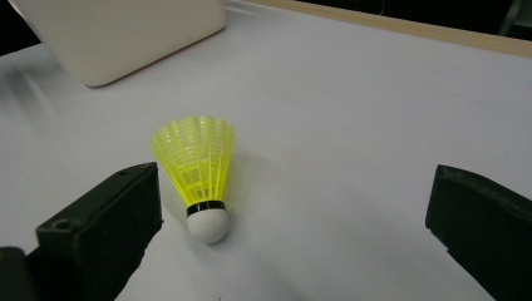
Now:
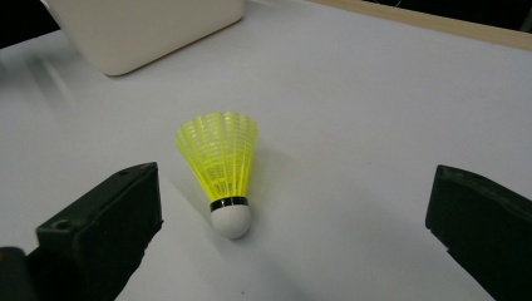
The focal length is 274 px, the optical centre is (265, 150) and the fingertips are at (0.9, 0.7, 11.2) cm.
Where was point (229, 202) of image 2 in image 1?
[205, 206]
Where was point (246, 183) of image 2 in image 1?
[223, 187]
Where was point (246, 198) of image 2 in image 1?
[223, 202]
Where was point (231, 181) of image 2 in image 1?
[207, 185]
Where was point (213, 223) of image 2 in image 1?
[190, 228]
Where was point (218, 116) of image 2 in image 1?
[193, 120]
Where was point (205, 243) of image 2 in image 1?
[181, 249]
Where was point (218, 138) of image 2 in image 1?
[193, 142]
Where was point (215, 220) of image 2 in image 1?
[191, 225]
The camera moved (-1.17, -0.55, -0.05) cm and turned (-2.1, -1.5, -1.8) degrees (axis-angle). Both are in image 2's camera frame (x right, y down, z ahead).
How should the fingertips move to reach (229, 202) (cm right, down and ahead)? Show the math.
Match in image 1: (205, 206)
Lens distortion: small
Without the rotation = (205, 206) rotated by (2.1, 1.5, 1.8) degrees = (211, 194)
Disparity in x = 211 - 229 = -18 px
Pixels from centre = 211 - 265 = -54 px
Depth = (focal length * move right - pixels from centre * move ahead) / disparity = (274 * (-1.17) - (-54) * (-0.05)) / (-18) = (-320.58 - 2.7) / (-18) = -323.28 / (-18) = 18.0 cm
Right of the camera = (x - centre x) * depth / focal length = (229 - 265) * 18.0 / 274 = -2.4 cm
Down from the camera = (y - centre y) * depth / focal length = (202 - 150) * 18.0 / 274 = 3.4 cm
From the fingertips = (right, down, depth) - fingertips = (-2.4, 3.4, 18.0) - (0.9, 0.7, 11.2) = (-3.3, 2.7, 6.8) cm
Between the fingers? no
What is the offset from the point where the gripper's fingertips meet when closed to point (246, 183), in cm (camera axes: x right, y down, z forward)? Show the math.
Match in image 1: (223, 187)
Lens distortion: small
Without the rotation = (223, 187) rotated by (2.1, 1.5, 1.8) degrees = (229, 175)
Disparity in x = 229 - 246 = -17 px
Pixels from centre = 229 - 265 = -36 px
Depth = (focal length * move right - pixels from centre * move ahead) / disparity = (274 * (-1.17) - (-36) * (-0.05)) / (-17) = (-320.58 - 1.8) / (-17) = -322.38 / (-17) = 19.0 cm
Right of the camera = (x - centre x) * depth / focal length = (246 - 265) * 19.0 / 274 = -1.3 cm
Down from the camera = (y - centre y) * depth / focal length = (183 - 150) * 19.0 / 274 = 2.3 cm
From the fingertips = (right, down, depth) - fingertips = (-1.3, 2.3, 19.0) - (0.9, 0.7, 11.2) = (-2.2, 1.6, 7.8) cm
Between the fingers? no
